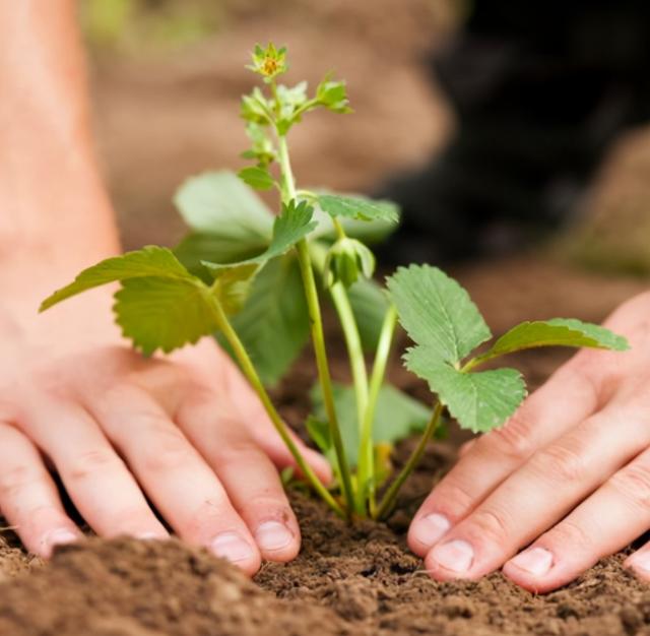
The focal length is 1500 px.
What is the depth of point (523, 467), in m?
0.504
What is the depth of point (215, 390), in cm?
57.3
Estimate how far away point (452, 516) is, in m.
0.501
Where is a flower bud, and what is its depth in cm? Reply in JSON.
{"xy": [348, 262], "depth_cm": 47.8}
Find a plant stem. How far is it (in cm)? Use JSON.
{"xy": [317, 332], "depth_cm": 48.8}
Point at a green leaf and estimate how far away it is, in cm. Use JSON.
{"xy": [156, 297], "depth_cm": 51.4}
